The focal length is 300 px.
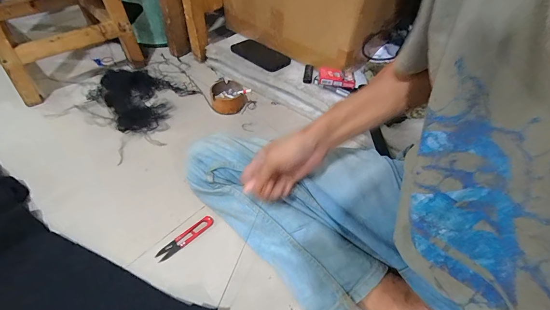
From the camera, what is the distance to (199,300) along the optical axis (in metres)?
0.454

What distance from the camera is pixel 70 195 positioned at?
0.561m

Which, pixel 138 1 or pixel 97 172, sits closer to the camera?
pixel 97 172

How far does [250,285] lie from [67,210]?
36.0 centimetres

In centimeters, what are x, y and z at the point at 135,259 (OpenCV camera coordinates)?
(-22.8, 17.1, 48.8)

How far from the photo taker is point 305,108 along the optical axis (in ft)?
2.427

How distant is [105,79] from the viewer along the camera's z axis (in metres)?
0.770

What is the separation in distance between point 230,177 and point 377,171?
236 millimetres

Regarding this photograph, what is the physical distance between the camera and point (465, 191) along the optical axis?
30.0 cm

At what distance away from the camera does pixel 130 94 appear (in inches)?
30.03

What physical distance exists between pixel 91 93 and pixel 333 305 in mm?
750

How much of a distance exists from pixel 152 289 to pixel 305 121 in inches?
18.29

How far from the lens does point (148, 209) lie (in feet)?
1.834

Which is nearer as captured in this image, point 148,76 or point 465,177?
point 465,177

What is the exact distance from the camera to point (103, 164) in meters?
0.619

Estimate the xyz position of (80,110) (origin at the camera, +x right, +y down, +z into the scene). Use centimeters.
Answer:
(-47.1, -10.7, 72.4)

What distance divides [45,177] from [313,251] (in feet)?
1.749

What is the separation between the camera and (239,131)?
71.4 cm

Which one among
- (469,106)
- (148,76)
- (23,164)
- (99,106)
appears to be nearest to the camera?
(469,106)

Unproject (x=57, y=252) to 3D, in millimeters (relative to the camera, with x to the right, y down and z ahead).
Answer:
(-352, 157, 483)

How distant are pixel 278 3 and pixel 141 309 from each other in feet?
2.293

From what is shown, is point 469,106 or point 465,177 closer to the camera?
point 469,106

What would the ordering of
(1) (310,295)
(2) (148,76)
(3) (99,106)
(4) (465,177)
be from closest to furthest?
(4) (465,177) < (1) (310,295) < (3) (99,106) < (2) (148,76)
